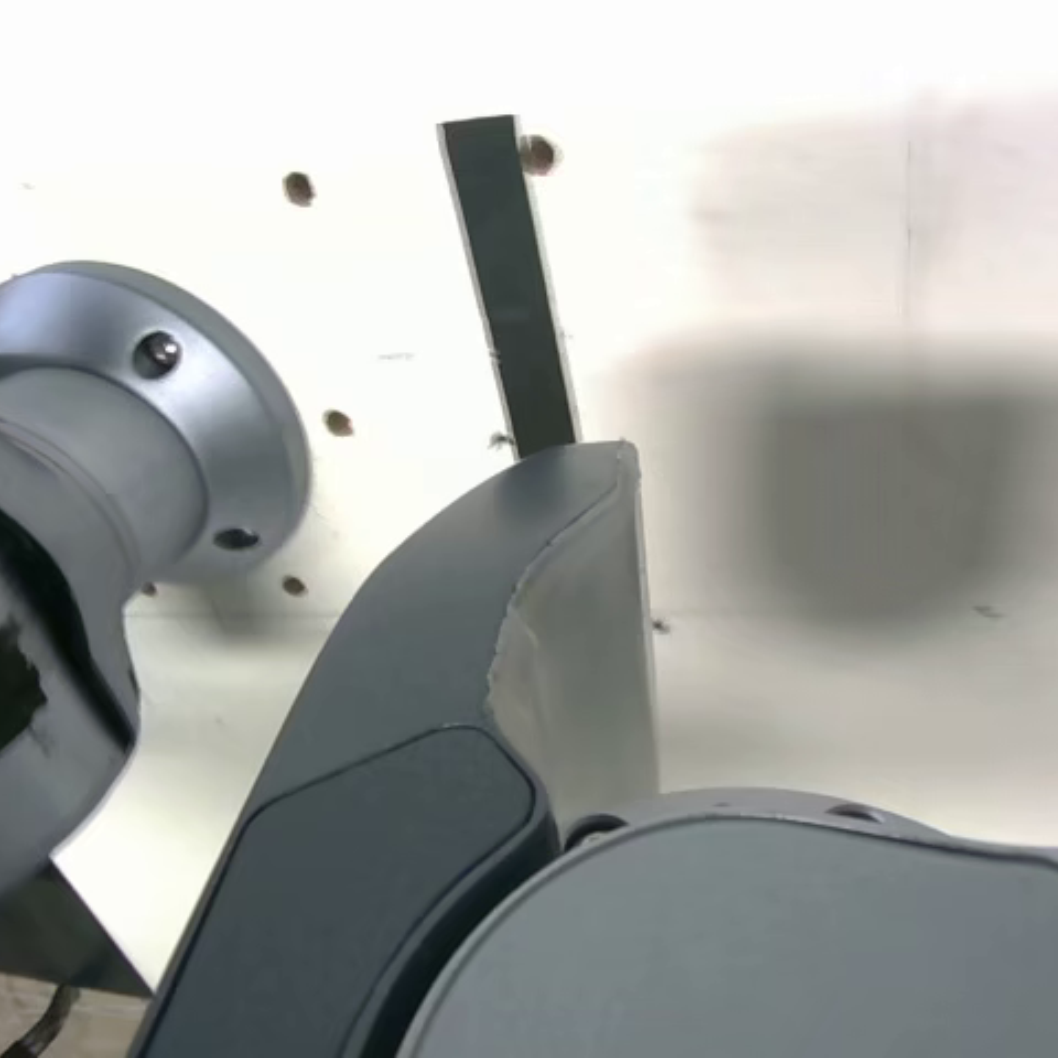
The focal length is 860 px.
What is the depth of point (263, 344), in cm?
24.6
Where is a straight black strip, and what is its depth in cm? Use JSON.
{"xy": [486, 177], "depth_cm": 21.2}
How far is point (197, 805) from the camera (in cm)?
37.9
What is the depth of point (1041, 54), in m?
0.182
